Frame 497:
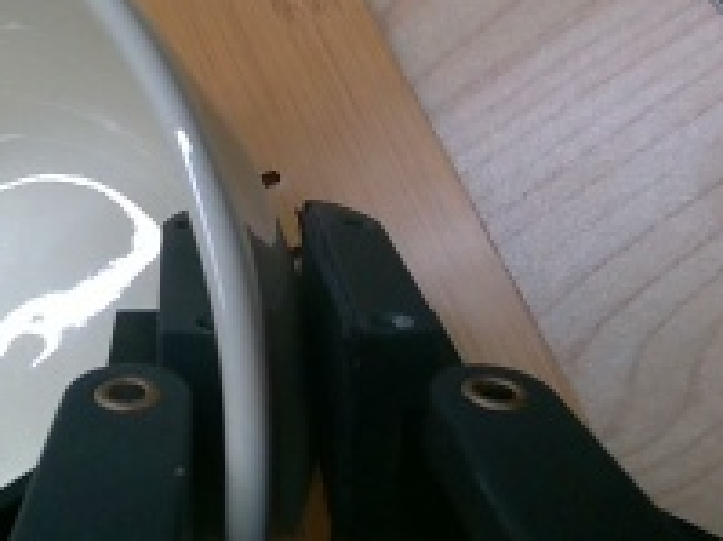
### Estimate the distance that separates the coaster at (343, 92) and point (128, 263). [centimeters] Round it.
5cm.

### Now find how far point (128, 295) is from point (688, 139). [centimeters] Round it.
10cm.

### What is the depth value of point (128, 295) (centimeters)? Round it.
15cm.

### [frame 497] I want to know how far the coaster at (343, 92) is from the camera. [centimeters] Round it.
14cm.

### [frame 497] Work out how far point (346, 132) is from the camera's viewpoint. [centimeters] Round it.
14cm.

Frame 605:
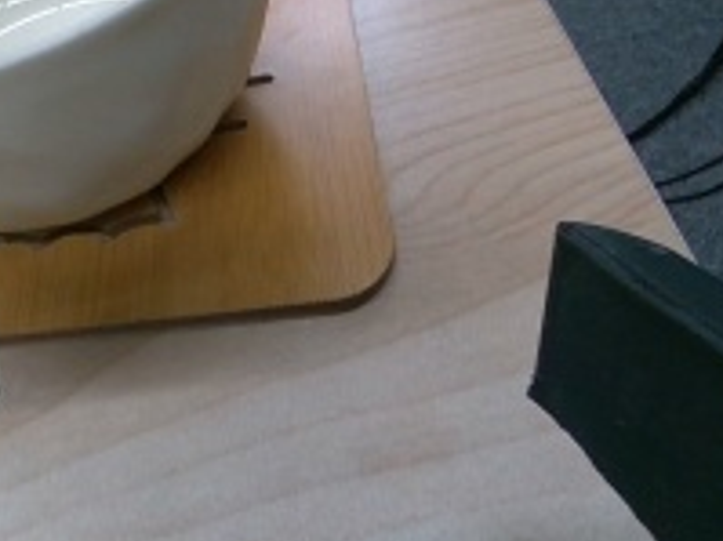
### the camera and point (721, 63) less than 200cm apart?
Yes.

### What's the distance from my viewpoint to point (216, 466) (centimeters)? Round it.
15cm.

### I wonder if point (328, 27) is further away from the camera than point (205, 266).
Yes.

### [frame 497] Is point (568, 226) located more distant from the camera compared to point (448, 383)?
Yes.

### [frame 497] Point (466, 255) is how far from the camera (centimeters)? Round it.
14cm.

